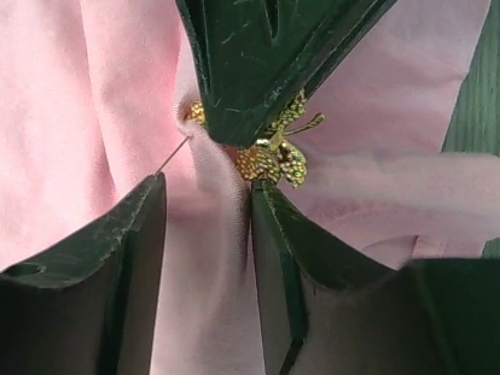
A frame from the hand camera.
Looking at this photo, which direction (right or left) should the gripper shift to avoid the cloth near (11, 70)? Answer: right
From where the camera sits, is the cloth near (11, 70) closer or farther than the gold brooch near (274, 158)? Answer: farther
In the camera image, which side of the gold brooch near (274, 158) is the gripper on: left or right? Answer: left
To land on the cloth near (11, 70), should the gold brooch near (274, 158) move up or down on screen? Answer: up
